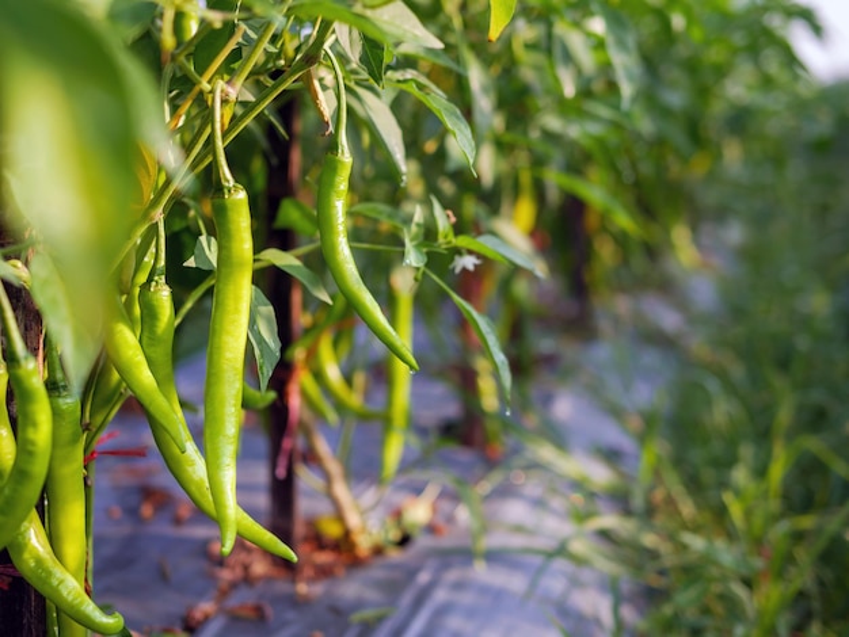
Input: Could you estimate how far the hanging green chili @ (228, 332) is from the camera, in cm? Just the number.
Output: 43.7
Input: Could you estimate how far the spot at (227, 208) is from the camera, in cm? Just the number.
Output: 42.7
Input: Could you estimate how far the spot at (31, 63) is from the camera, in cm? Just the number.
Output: 28.5
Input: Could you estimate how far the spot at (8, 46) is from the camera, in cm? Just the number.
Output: 28.5
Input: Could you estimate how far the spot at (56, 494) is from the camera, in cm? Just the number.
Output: 45.6
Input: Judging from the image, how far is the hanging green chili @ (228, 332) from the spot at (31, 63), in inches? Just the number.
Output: 6.5
